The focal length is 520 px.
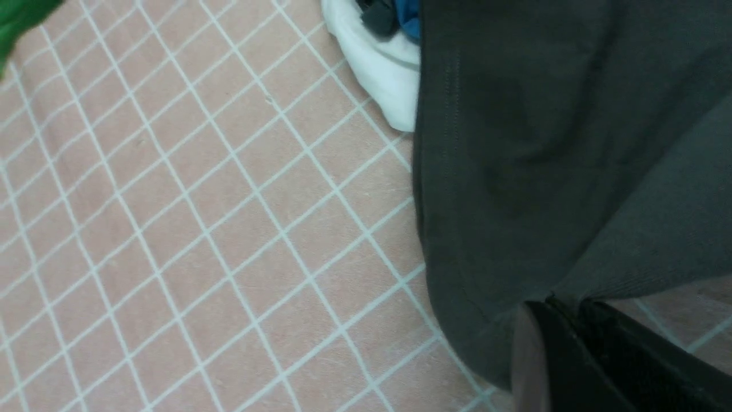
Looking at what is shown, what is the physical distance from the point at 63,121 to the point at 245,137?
0.193 metres

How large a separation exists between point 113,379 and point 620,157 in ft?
1.192

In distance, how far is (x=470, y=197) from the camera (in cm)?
30.6

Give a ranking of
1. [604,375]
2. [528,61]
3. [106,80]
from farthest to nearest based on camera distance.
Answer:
[106,80]
[528,61]
[604,375]

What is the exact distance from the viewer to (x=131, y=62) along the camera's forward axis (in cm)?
45.5

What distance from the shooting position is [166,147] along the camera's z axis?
414mm

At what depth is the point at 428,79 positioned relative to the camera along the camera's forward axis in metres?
0.335

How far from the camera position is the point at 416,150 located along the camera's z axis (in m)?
0.330

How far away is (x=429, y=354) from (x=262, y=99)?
22.6cm

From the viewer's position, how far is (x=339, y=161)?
0.357 m

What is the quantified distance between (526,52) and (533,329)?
25.4cm

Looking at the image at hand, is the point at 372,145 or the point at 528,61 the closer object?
the point at 528,61

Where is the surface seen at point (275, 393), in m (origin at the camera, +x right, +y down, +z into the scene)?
(-0.058, 0.114, 0.325)

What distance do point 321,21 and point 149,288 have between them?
0.238m

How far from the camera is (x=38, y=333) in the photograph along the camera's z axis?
0.404m

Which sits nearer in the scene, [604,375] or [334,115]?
[604,375]

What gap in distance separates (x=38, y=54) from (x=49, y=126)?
0.090 m

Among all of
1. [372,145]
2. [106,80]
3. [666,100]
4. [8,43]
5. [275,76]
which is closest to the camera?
[666,100]

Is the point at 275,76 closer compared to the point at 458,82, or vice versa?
the point at 458,82

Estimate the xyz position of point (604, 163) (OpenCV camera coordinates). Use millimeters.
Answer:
(133, -28, 293)

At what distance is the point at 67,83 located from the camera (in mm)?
475

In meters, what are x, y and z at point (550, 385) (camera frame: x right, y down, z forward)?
(0.031, 0.029, 0.088)

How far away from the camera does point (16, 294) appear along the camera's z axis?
0.424 m
